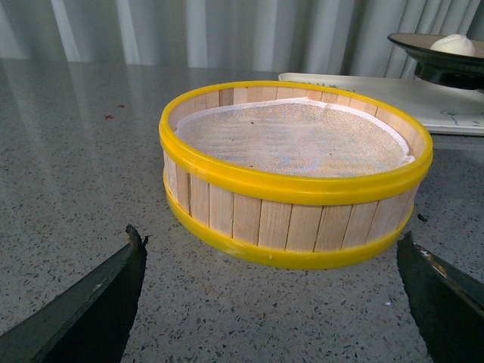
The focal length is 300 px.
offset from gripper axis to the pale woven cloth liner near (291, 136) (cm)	4.3 to the right, 4.3 down
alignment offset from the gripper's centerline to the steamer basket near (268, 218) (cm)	0.7 to the right, 3.8 down
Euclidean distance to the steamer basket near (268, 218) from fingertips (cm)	7.9
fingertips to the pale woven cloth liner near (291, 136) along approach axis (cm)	21.9
